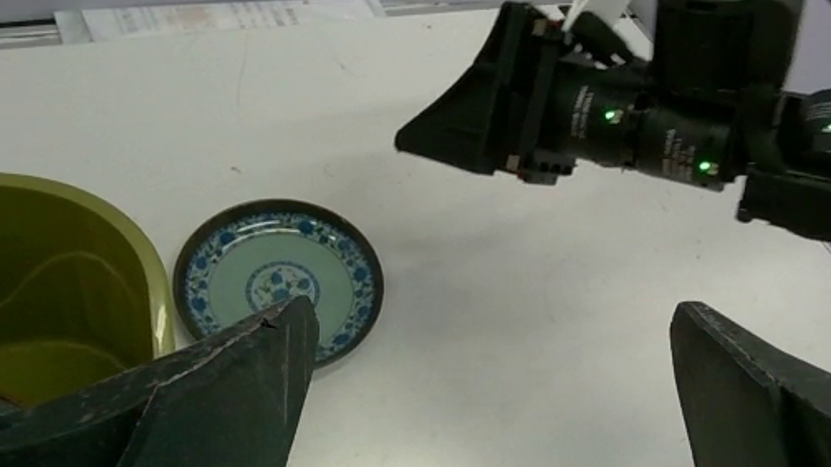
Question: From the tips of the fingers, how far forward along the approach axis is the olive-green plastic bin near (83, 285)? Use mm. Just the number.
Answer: 125

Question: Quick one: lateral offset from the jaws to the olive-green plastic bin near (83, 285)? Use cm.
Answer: left by 23.6

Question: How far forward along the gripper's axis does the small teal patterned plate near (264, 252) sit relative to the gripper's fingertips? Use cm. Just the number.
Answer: 23.2

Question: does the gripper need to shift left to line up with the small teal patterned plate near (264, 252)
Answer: Yes

